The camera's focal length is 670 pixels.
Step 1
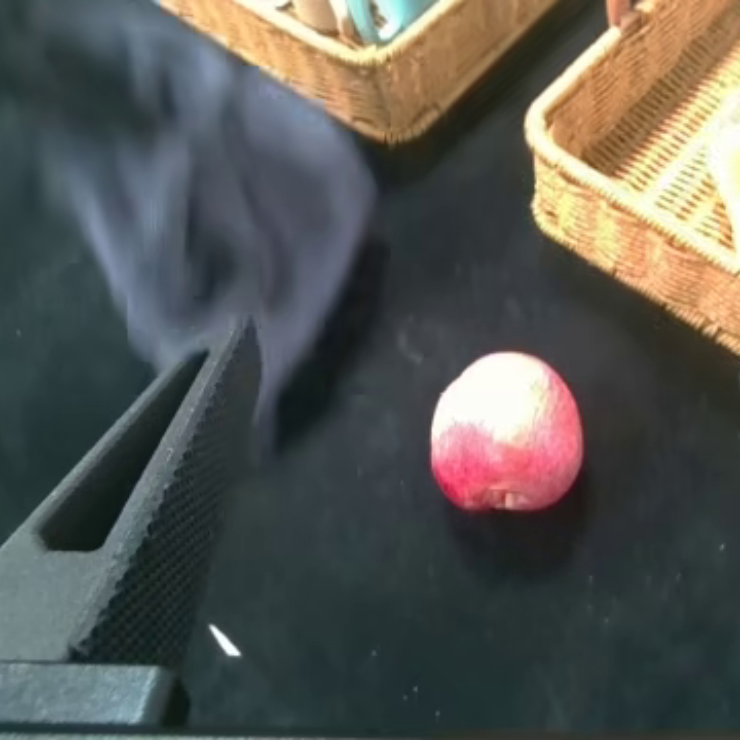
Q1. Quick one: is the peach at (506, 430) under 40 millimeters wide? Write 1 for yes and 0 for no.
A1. 0

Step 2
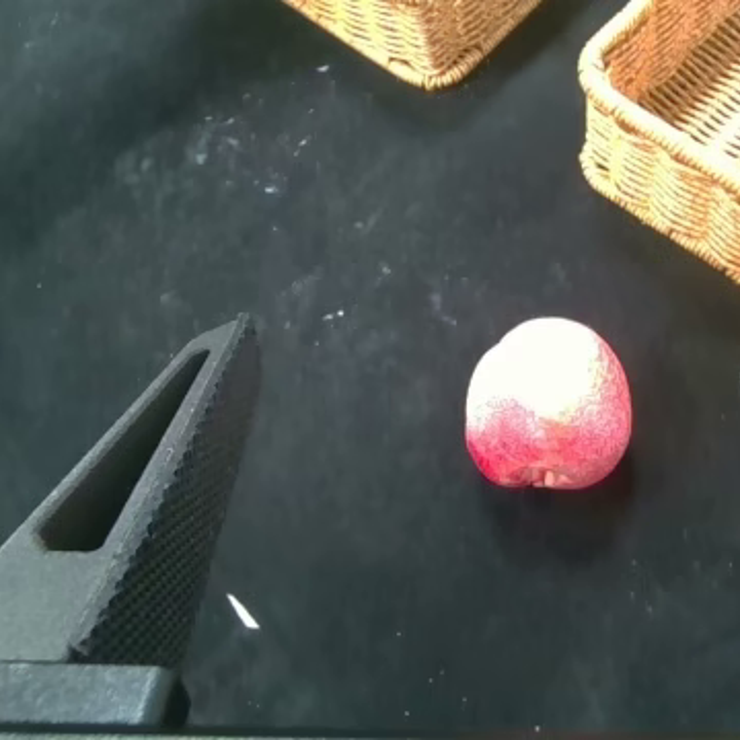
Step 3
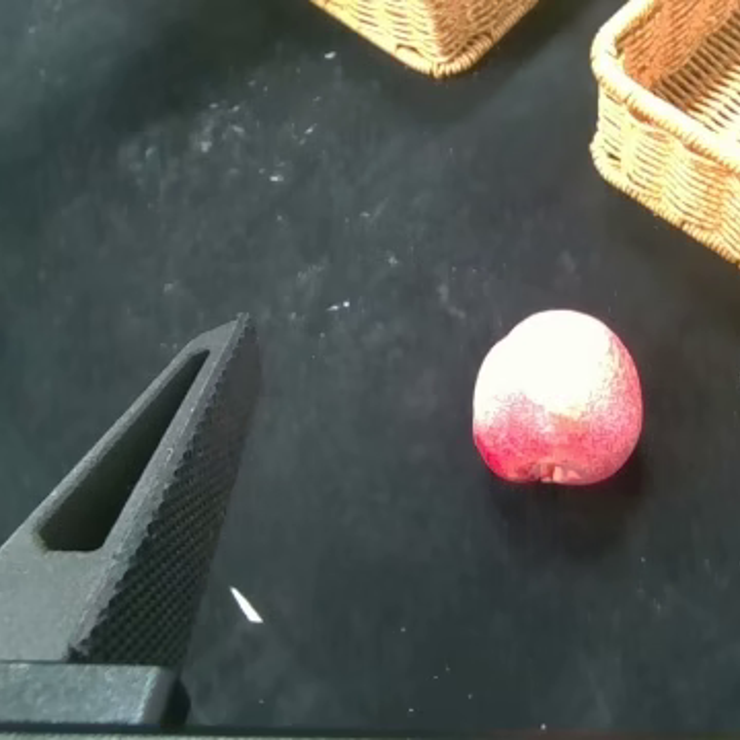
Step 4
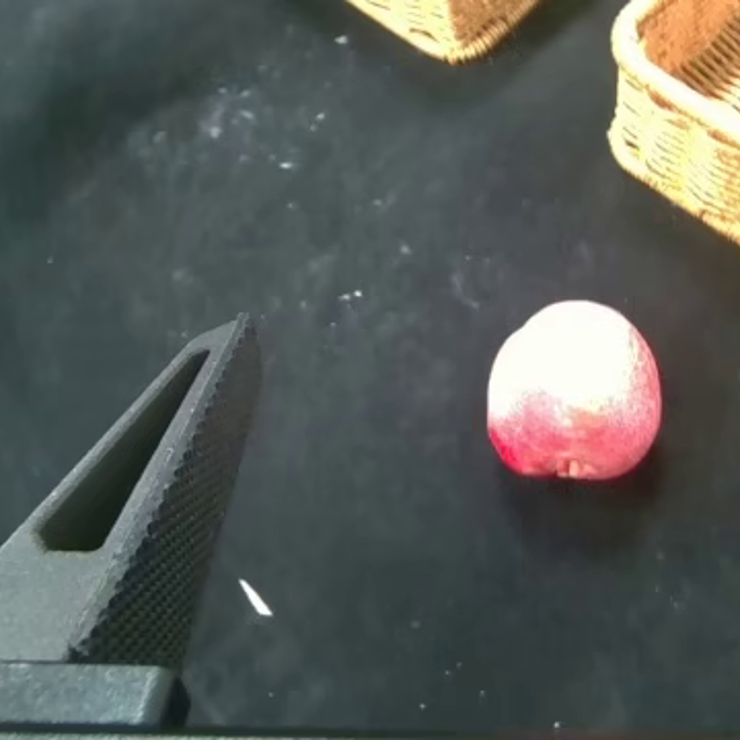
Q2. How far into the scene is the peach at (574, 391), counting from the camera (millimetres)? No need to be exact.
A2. 240

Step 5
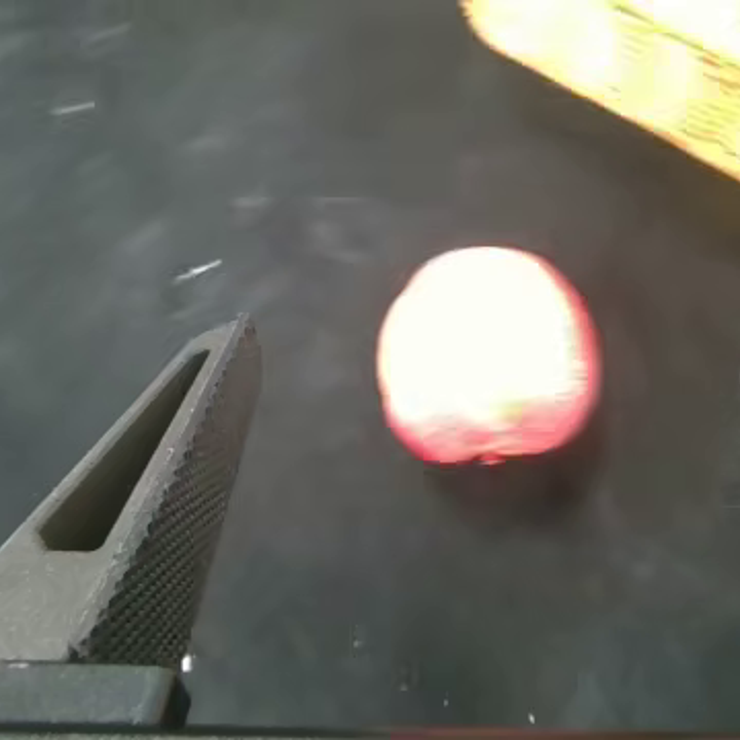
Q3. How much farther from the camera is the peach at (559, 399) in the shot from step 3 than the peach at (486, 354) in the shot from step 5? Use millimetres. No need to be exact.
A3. 53

